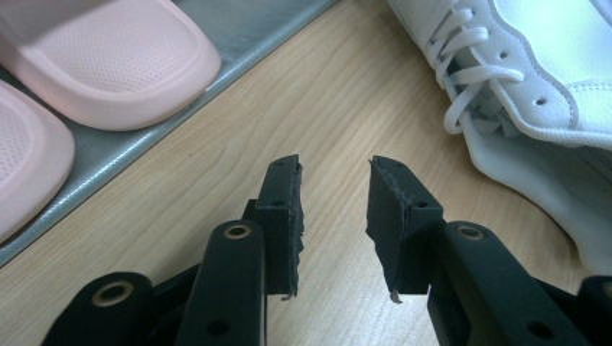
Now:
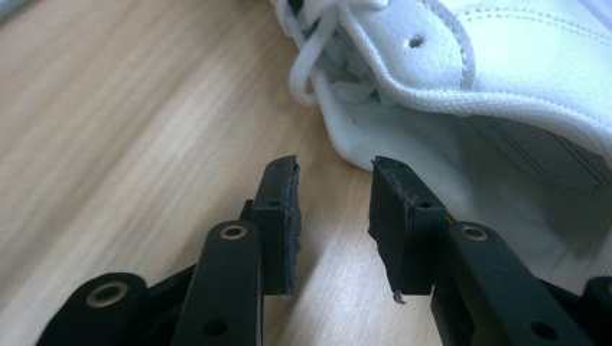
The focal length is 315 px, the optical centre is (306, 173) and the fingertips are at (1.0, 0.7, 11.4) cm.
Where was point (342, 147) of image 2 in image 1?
[480, 163]
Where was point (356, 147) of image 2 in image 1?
[488, 165]
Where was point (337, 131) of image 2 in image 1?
[477, 152]
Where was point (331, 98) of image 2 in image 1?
[472, 129]
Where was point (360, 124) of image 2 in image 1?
[491, 148]
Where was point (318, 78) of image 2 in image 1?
[464, 116]
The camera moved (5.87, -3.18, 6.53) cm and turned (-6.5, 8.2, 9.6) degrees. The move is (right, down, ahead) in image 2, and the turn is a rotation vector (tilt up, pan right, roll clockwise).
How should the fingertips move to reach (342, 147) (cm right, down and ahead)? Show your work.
Same point in image 1: (480, 163)
Lens distortion: small
With the camera's turn undone = (480, 163) rotated by (6.5, -8.2, -9.6) degrees = (421, 105)
Parallax in x = 421 - 342 = 79 px
Pixels from centre = 421 - 306 = 115 px
Depth = (focal length × move right - pixels from centre × move ahead) / parallax = (315 × 5.87 - 115 × 6.53) / 79 = (1849.05 - 750.95) / 79 = 1098.1 / 79 = 13.9 cm
Right of the camera = (x - centre x) × depth / focal length = (342 - 306) × 13.9 / 315 = 1.6 cm
Down from the camera = (y - centre y) × depth / focal length = (147 - 173) × 13.9 / 315 = -1.1 cm
Offset = (right, down, depth) - fingertips = (1.6, -1.1, 13.9) - (1.0, 0.7, 11.4) = (0.6, -1.8, 2.5) cm
Would closing now pinch that exact spot? no
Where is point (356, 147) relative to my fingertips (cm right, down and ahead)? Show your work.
Same point in image 1: (488, 165)
Lens distortion: small
With the camera's turn undone = (488, 165) rotated by (6.5, -8.2, -9.6) degrees = (428, 106)
Parallax in x = 428 - 356 = 72 px
Pixels from centre = 428 - 306 = 122 px
Depth = (focal length × move right - pixels from centre × move ahead) / parallax = (315 × 5.87 - 122 × 6.53) / 72 = (1849.05 - 796.66) / 72 = 1052.39 / 72 = 14.6 cm
Right of the camera = (x - centre x) × depth / focal length = (356 - 306) × 14.6 / 315 = 2.3 cm
Down from the camera = (y - centre y) × depth / focal length = (147 - 173) × 14.6 / 315 = -1.2 cm
Offset = (right, down, depth) - fingertips = (2.3, -1.2, 14.6) - (1.0, 0.7, 11.4) = (1.3, -1.9, 3.2) cm
Would closing now pinch that exact spot? no
